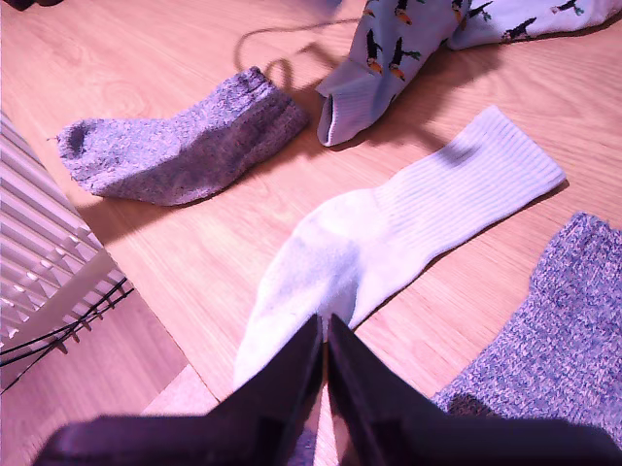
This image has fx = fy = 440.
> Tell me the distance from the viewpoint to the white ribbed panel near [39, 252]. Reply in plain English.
Depth: 114.1 cm.
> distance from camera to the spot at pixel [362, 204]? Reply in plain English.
The depth is 28.8 cm.
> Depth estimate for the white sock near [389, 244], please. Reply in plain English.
It's 26.7 cm away.
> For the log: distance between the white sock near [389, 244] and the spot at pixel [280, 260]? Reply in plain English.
roughly 6.7 cm
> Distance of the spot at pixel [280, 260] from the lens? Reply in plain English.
Roughly 26.1 cm from the viewpoint.
